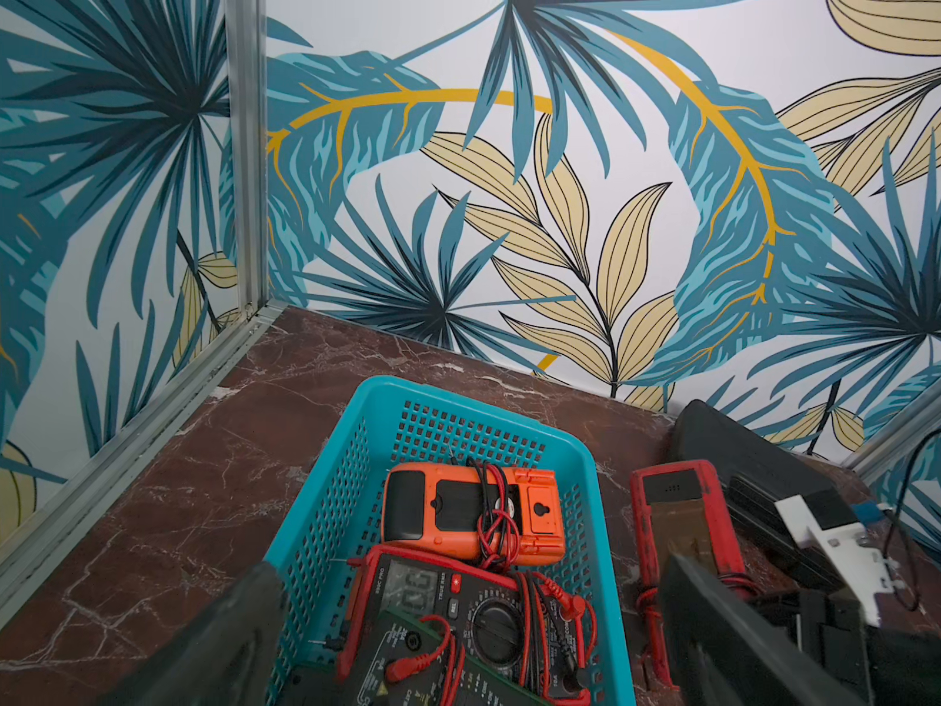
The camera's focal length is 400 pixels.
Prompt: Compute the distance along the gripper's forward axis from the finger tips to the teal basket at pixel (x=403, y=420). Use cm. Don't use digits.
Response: thirty centimetres

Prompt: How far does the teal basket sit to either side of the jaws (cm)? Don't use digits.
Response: eight centimetres left

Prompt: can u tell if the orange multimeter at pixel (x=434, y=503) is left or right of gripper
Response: left

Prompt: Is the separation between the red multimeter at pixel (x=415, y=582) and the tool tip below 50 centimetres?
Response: yes

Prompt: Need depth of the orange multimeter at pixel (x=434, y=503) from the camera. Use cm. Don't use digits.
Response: thirty-six centimetres

